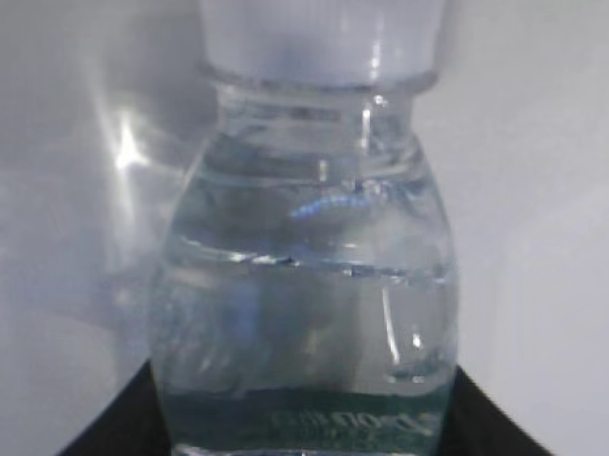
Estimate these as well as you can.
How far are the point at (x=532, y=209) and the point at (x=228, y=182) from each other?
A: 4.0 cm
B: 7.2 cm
B
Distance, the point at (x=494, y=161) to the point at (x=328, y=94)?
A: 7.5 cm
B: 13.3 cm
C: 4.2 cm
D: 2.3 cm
C
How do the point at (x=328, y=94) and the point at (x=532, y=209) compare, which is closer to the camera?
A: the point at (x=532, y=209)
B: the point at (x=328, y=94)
B
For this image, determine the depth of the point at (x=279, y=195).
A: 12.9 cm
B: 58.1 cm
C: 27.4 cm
A
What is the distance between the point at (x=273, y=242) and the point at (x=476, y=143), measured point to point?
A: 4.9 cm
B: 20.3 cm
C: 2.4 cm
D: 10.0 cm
A
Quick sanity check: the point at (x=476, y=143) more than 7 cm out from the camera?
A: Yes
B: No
A
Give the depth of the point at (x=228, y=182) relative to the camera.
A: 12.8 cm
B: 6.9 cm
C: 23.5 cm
A
